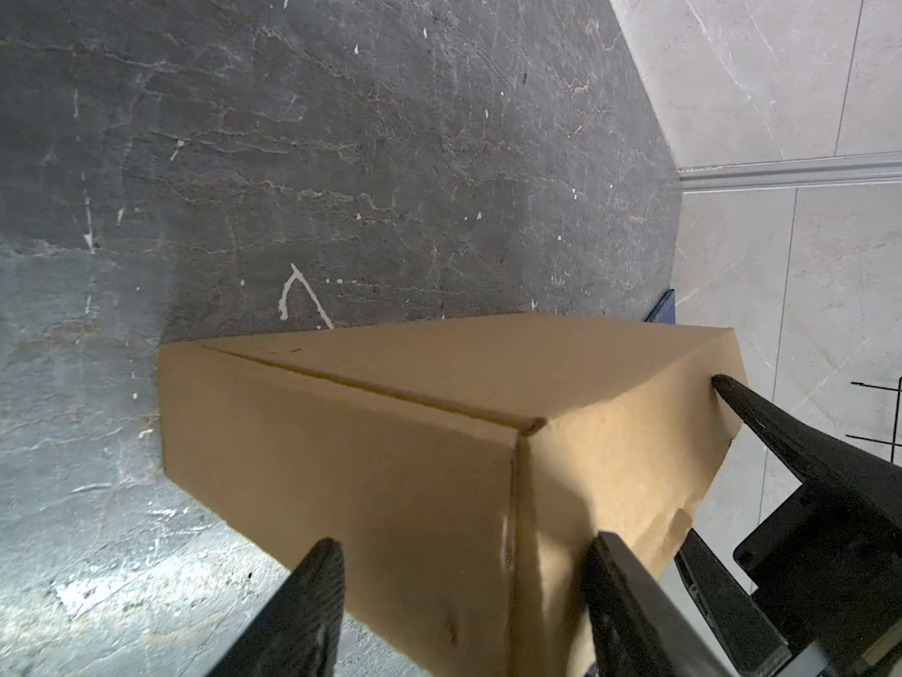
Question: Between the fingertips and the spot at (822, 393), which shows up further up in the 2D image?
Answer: the spot at (822, 393)

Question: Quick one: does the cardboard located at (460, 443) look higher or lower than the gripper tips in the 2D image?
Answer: higher

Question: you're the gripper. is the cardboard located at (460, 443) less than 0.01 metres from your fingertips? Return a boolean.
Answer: false

